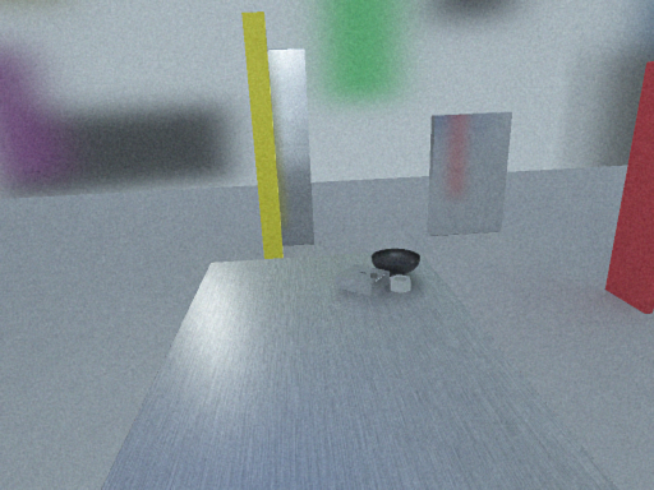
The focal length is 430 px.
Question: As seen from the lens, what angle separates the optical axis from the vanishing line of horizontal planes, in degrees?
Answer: 19°.

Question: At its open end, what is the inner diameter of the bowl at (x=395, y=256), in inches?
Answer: 4 inches.

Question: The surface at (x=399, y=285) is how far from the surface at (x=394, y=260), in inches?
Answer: 6 inches.

